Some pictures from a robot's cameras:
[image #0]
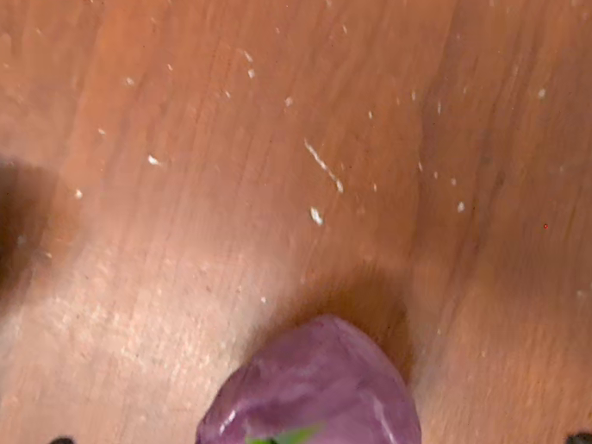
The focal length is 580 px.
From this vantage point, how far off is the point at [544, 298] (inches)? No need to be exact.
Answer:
7 inches
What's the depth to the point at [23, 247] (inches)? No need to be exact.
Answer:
8 inches
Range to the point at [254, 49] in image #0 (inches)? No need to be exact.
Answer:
7 inches
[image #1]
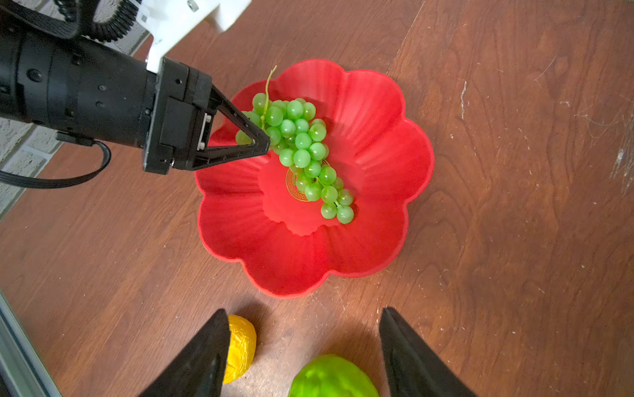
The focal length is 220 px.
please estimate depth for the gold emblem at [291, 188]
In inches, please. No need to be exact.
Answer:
11 inches
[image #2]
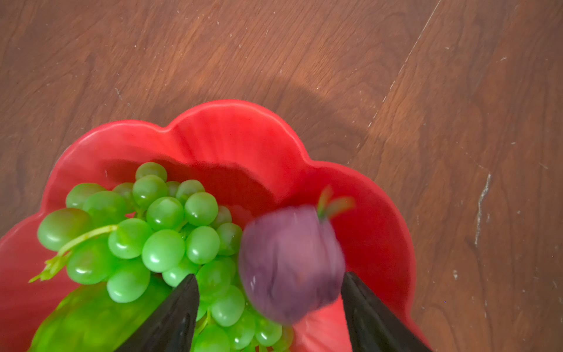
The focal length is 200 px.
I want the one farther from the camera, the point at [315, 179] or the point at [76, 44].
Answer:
the point at [76, 44]
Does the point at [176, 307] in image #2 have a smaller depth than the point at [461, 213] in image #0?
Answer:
yes
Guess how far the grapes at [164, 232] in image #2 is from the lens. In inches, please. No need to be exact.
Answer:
4 inches
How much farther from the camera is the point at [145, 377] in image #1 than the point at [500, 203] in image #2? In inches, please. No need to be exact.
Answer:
4 inches
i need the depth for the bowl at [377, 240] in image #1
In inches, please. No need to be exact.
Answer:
8 inches
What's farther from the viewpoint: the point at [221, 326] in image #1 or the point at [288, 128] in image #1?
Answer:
the point at [288, 128] in image #1
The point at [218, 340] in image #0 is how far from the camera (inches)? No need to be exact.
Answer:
8 inches
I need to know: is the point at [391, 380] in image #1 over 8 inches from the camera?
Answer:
no
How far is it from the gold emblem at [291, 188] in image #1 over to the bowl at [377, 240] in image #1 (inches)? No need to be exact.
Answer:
5 inches
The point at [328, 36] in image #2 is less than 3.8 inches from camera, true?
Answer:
no
